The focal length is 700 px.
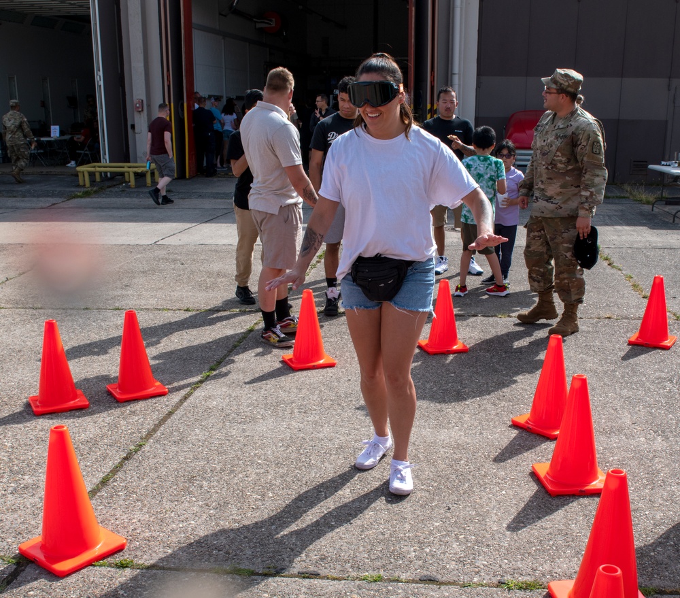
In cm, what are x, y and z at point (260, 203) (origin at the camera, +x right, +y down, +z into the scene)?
(-61, -73, 536)

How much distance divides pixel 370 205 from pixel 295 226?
2386mm

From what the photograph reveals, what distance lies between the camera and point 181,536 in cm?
307

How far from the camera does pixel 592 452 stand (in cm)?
340

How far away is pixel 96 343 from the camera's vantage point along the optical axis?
5656mm

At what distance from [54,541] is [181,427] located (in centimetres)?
129

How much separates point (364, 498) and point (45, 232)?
868 centimetres

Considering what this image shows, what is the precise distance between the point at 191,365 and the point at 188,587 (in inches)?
101

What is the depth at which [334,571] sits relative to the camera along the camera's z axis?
111 inches

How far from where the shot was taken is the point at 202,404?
14.6ft

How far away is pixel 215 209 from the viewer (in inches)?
490

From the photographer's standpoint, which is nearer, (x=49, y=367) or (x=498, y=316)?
(x=49, y=367)

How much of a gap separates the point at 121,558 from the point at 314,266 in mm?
5572

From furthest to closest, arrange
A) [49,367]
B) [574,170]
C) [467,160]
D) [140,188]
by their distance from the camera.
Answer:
[140,188], [467,160], [574,170], [49,367]

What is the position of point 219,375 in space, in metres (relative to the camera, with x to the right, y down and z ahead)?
(-0.85, 0.54, 4.97)

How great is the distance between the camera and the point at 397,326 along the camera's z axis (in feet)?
10.4

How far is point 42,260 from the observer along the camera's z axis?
28.5ft

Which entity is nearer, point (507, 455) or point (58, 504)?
point (58, 504)

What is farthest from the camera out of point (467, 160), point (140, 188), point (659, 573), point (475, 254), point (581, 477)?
point (140, 188)

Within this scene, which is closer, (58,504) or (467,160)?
(58,504)

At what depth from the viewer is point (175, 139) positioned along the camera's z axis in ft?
52.9

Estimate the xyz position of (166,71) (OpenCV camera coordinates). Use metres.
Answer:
(-3.86, -5.09, 15.61)

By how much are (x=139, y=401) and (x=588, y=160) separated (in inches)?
143
